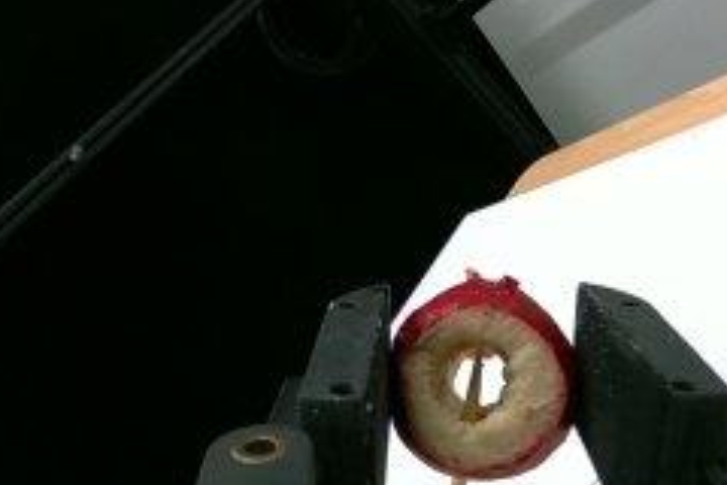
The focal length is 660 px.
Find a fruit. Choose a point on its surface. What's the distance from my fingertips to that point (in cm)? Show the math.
Where the fingertips would meet: pixel (477, 350), depth ≈ 11.2 cm
Fruit: pixel (492, 441), depth ≈ 8.5 cm
Ahead = object depth - fingertip depth = 8.5 - 11.2 = -2.7 cm
Right of the fingertips ≈ 0.0 cm
Down from the fingertips ≈ 1.0 cm
Total distance = sqrt(ahead^2 + right^2 + down^2) = sqrt((-2.7)^2 + 0.0^2 + 1.0^2) = 2.9 cm
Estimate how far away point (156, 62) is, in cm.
125.9
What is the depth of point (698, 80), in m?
1.517
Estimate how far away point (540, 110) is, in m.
1.752
